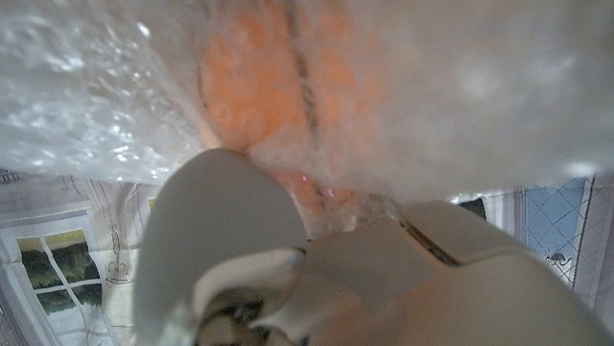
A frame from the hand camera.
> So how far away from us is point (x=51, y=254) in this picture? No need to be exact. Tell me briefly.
Depth: 51 cm.
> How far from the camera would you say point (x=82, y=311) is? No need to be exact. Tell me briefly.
That's 54 cm.
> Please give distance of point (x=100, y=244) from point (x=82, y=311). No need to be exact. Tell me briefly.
About 19 cm, straight-line.
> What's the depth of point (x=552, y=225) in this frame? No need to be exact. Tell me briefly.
Approximately 47 cm.
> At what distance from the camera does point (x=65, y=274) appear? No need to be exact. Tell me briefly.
The camera is 52 cm from point (x=65, y=274).
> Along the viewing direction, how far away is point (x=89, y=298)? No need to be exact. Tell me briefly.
Estimated at 54 cm.
